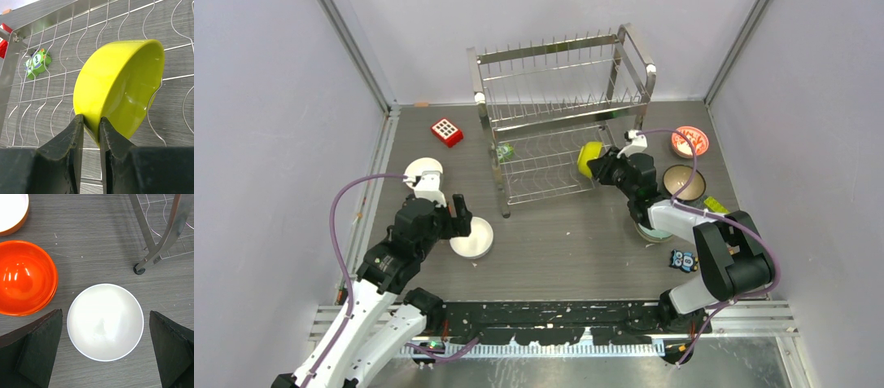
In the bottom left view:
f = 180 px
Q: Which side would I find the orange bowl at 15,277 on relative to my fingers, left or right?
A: Relative to the gripper, the orange bowl at 15,277 is on the left.
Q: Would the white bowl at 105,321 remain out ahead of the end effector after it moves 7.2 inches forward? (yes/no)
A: No.
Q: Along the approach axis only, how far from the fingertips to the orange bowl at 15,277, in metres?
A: Along the tool axis, the orange bowl at 15,277 sits beyond the tool tip by 0.113 metres.
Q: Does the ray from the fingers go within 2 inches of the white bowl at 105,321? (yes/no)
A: No.
